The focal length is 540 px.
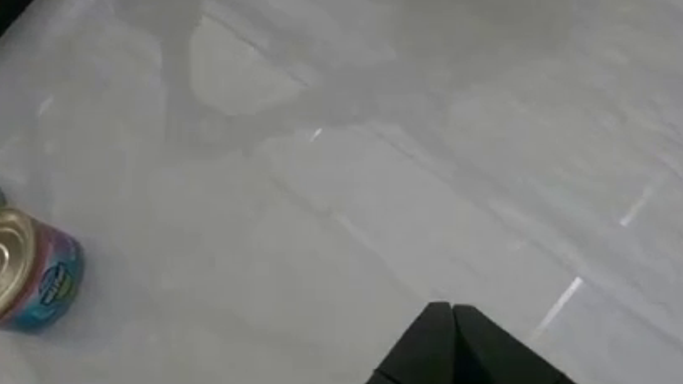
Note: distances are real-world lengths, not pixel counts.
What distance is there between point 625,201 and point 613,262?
35mm

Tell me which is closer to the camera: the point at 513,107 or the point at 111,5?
the point at 513,107

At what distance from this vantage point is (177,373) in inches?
13.80

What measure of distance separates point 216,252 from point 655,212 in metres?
0.272

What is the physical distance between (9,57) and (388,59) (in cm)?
42.5

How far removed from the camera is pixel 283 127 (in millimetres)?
394

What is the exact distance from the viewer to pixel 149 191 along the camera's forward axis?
428 mm

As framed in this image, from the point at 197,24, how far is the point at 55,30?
18.3cm

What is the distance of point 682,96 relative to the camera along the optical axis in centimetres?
27.8

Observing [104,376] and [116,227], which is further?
[116,227]

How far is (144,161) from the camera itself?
17.48 inches

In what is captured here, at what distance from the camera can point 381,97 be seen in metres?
0.367

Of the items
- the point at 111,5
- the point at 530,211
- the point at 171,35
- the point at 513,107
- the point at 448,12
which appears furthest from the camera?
the point at 111,5

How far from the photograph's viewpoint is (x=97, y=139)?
0.480 meters

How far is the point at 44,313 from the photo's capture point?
0.400m

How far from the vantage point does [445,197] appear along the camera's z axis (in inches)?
12.48

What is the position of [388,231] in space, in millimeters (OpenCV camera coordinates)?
(29, 24, 325)

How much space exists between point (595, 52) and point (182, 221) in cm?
29.7

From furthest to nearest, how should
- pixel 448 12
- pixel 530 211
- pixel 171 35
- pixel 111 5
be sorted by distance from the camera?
pixel 111 5
pixel 171 35
pixel 448 12
pixel 530 211

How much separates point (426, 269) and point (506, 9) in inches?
7.11

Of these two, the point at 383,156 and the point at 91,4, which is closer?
the point at 383,156

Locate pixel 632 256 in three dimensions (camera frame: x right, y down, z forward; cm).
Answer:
(14.8, 3.2, 25.8)

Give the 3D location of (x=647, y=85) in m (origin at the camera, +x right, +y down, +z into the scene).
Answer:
(0.171, -0.060, 0.289)
